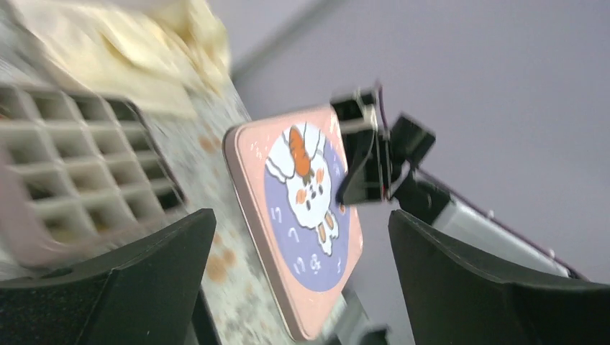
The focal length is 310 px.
jaw tip to the pink box at (285, 154) distance	12.8 centimetres
